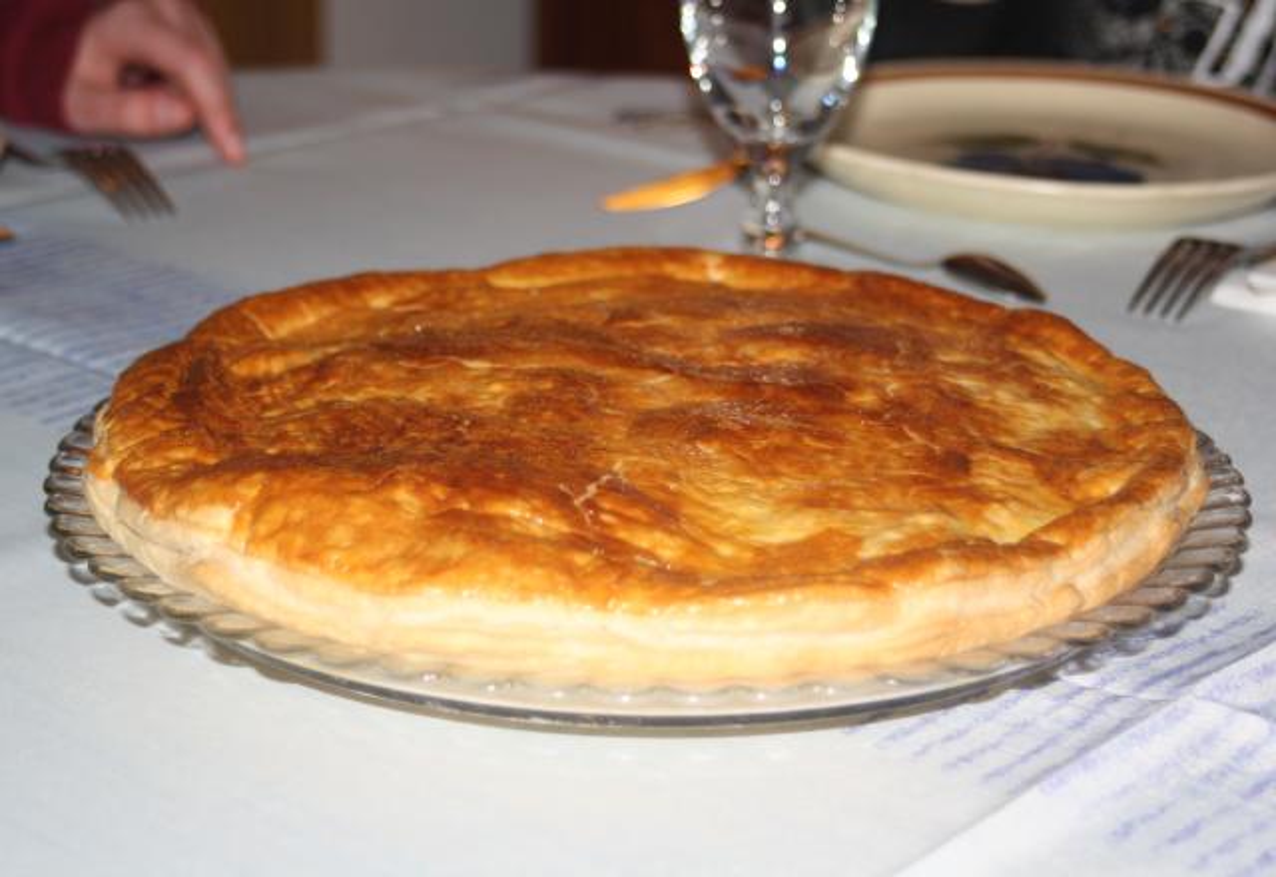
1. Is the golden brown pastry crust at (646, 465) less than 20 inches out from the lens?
No
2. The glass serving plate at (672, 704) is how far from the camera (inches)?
Estimated at 23.6 inches.
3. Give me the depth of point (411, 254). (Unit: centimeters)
It's roughly 93.5 centimeters from the lens.
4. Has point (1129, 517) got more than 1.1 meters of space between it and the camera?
No
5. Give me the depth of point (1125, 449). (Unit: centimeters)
About 68.6 centimeters.
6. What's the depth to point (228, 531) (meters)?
Approximately 0.633 meters.
